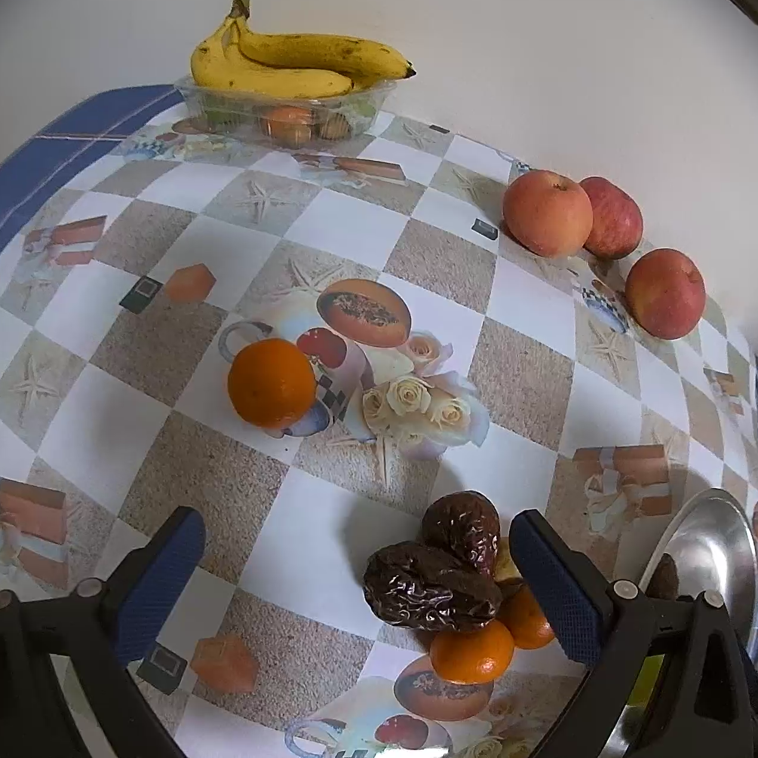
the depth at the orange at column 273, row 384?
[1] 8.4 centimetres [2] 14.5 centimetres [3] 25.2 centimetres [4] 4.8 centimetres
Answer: [2] 14.5 centimetres
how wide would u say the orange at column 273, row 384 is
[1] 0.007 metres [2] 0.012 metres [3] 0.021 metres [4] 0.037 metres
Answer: [4] 0.037 metres
